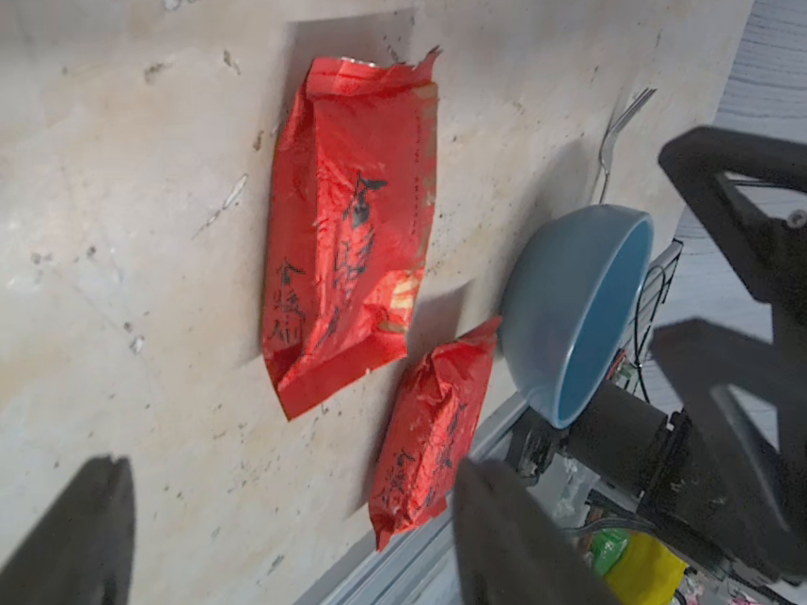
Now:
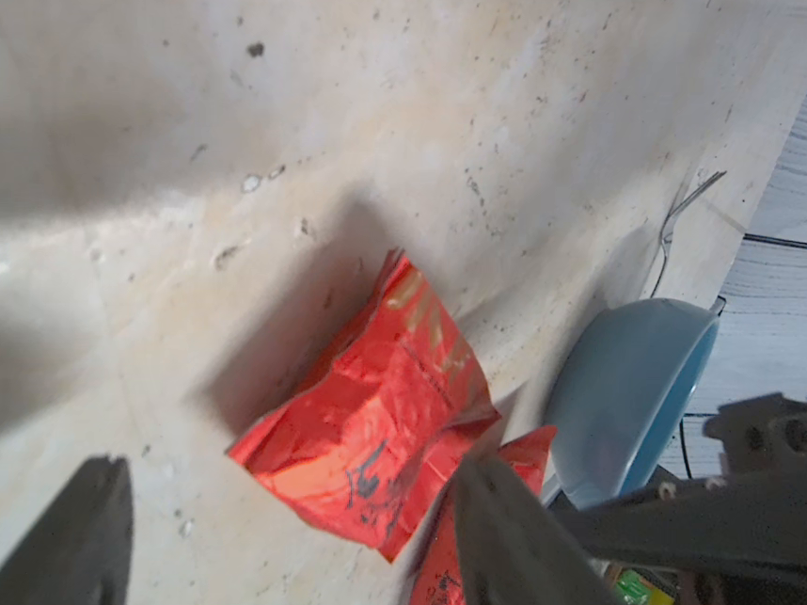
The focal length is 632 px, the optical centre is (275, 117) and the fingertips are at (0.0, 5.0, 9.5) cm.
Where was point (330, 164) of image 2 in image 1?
[246, 0]
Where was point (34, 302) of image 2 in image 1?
out of view
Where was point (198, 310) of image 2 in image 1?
[131, 119]
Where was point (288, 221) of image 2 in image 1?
[210, 49]
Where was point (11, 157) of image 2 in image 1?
out of view
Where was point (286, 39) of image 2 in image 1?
out of view
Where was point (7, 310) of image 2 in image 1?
out of view
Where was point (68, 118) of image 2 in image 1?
out of view
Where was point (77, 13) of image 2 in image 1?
out of view
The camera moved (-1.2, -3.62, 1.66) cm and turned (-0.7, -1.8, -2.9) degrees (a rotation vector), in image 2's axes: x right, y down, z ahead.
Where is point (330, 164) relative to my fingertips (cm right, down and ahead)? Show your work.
Match in image 1: (246, 0)
Lens distortion: small
With the camera's turn undone = (246, 0) rotated by (0.7, 1.8, 2.9) degrees = (272, -9)
Shift in y = -9 - 164 = -173 px
Pixels from centre = -9 - 117 = -126 px
Depth = (focal length * move down - pixels from centre * move ahead) / shift = (632 * (-3.62) - (-126) * 1.66) / (-173) = (-2287.84 - (-209.16)) / (-173) = -2078.68 / (-173) = 12.0 cm
Right of the camera = (x - centre x) * depth / focal length = (330 - 275) * 12.0 / 632 = 1.0 cm
Down from the camera = (y - centre y) * depth / focal length = (164 - 117) * 12.0 / 632 = 0.9 cm
Offset = (right, down, depth) - fingertips = (1.0, 0.9, 12.0) - (0.0, 5.0, 9.5) = (1.0, -4.1, 2.5) cm
Is that point where the fingertips would close? no
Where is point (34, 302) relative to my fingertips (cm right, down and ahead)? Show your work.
Match in image 1: out of view, so can't triangulate
Depth by eye: about 9.3 cm
Right of the camera: about -3.5 cm
Down from the camera: about 2.5 cm
Offset = (right, down, depth) - fingertips = (-3.5, 2.5, 9.3) - (0.0, 5.0, 9.5) = (-3.5, -2.5, -0.2) cm
Is that point where the fingertips would close? no
